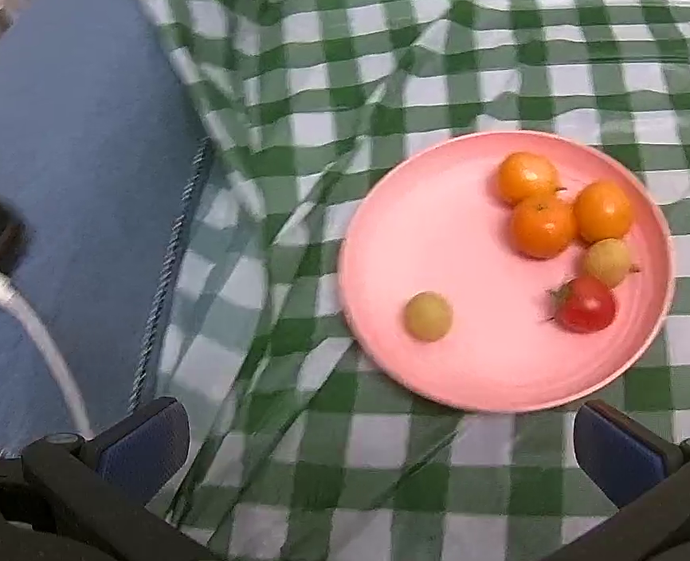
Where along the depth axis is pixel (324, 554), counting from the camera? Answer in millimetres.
roughly 293 millimeters

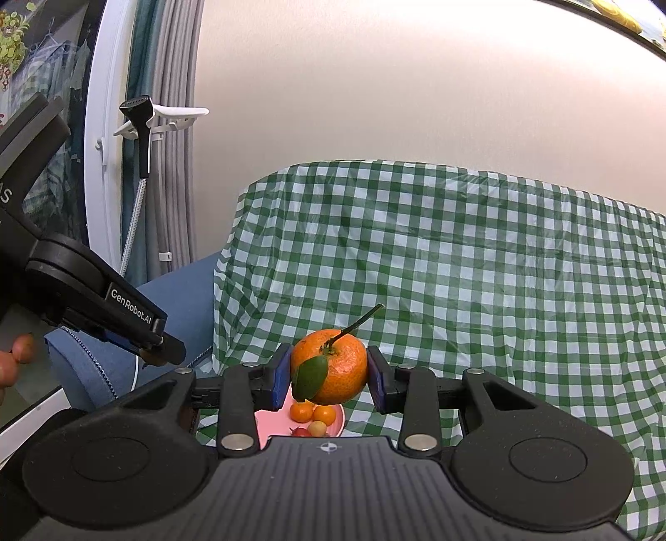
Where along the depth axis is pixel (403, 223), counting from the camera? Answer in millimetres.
roughly 799 millimeters

